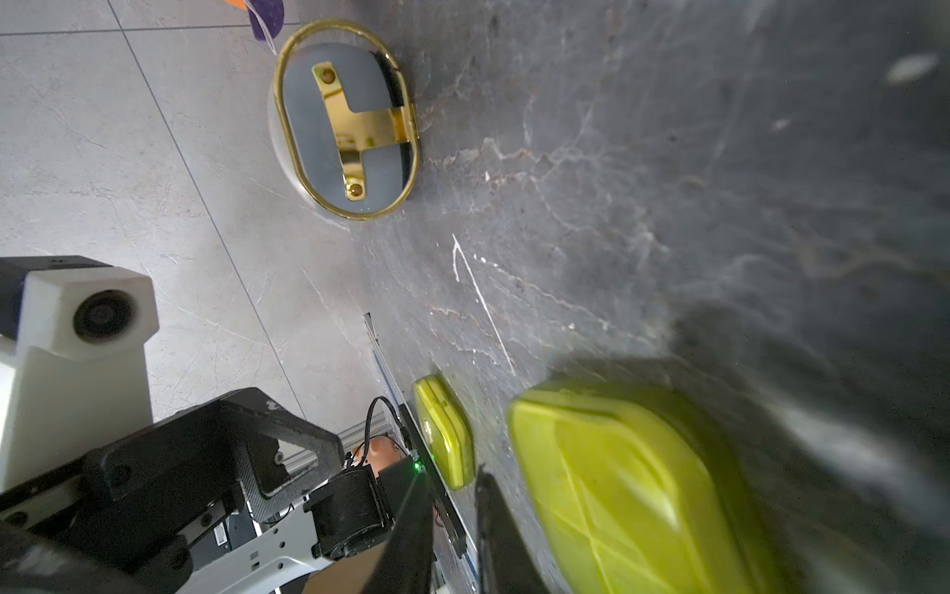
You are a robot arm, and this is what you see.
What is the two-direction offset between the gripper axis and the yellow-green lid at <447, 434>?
1.0 centimeters left and 10.5 centimeters down
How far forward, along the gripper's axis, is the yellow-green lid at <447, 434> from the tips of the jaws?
11.4 centimeters
